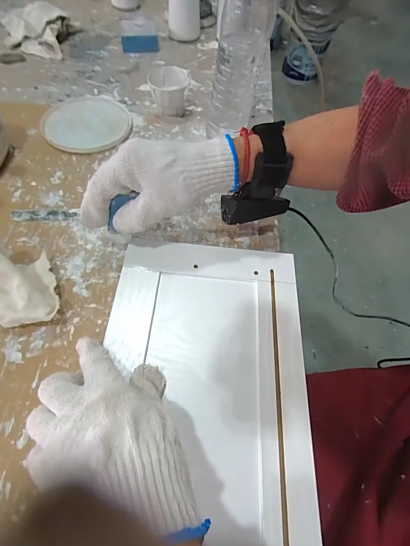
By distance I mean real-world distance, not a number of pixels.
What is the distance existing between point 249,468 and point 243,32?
465 millimetres

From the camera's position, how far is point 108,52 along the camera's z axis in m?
0.60

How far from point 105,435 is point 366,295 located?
1.30m

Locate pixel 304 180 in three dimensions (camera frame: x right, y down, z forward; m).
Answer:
(0.094, -0.085, 0.288)

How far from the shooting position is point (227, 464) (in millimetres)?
211

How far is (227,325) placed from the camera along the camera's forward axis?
27.5 centimetres

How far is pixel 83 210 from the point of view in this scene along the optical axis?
0.27 meters

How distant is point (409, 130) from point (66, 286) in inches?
12.85

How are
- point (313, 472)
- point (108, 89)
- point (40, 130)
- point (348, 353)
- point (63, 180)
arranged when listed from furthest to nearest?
point (348, 353) > point (108, 89) > point (40, 130) > point (63, 180) > point (313, 472)

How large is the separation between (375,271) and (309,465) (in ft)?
4.26

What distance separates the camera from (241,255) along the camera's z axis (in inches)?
12.57

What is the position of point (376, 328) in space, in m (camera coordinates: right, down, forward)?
(0.678, 0.228, 1.162)

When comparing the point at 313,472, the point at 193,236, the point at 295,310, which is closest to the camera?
the point at 313,472

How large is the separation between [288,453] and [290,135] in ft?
0.87

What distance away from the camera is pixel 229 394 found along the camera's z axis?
23.9 centimetres

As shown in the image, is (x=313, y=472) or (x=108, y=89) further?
(x=108, y=89)

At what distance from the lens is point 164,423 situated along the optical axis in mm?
175

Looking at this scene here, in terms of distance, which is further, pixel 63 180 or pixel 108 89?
pixel 108 89

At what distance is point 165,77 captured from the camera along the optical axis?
477mm

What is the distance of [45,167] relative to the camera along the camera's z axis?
0.40m

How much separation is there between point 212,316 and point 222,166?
13.3 cm

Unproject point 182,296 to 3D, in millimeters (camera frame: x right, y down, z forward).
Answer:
(-22, 25, 290)

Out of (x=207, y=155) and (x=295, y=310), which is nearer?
(x=207, y=155)
